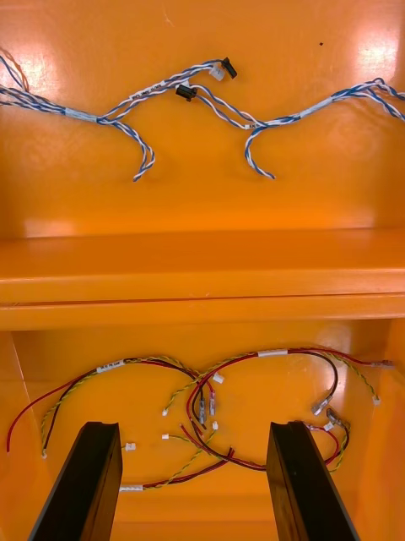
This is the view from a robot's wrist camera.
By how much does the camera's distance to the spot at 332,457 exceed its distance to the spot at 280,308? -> 0.123 metres
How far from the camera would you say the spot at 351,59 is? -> 0.193 metres
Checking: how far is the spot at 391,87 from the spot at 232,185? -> 0.110 metres
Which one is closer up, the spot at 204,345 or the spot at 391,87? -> the spot at 391,87
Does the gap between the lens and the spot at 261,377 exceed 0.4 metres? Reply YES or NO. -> NO
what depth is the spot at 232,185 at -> 0.220 metres
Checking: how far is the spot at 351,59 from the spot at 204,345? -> 0.213 metres
